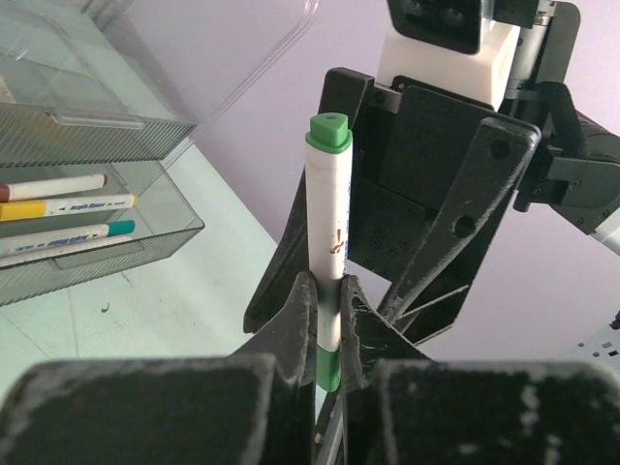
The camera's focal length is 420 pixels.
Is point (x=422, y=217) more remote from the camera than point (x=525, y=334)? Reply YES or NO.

NO.

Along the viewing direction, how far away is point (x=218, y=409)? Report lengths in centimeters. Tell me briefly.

Point (x=218, y=409) has a depth from the camera of 3 cm.

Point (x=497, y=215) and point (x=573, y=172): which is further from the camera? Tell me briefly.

When point (x=497, y=215) and point (x=573, y=172) are compared by camera distance, the farther is point (x=573, y=172).

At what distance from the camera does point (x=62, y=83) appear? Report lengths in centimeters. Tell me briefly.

Point (x=62, y=83) is at a depth of 35 cm.

